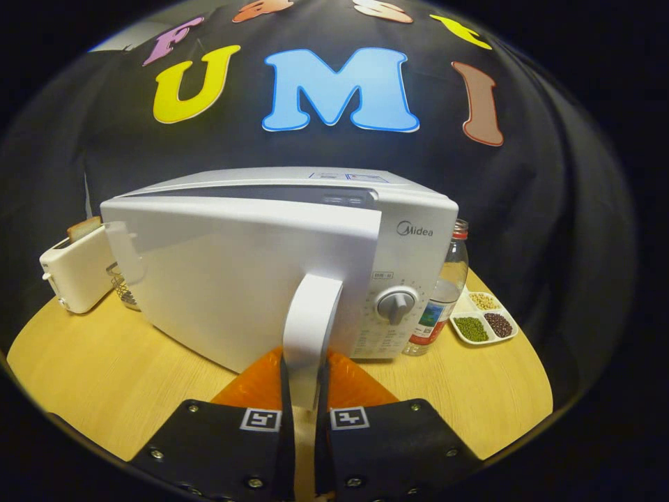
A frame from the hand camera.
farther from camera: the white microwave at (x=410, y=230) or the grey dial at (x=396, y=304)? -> grey dial
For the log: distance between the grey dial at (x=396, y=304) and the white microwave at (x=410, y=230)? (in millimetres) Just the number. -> 80
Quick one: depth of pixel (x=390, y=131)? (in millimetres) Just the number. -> 430
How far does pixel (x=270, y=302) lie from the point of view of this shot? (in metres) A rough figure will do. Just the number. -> 0.13
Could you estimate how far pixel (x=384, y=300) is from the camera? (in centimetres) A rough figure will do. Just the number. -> 20
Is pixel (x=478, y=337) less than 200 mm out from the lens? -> no
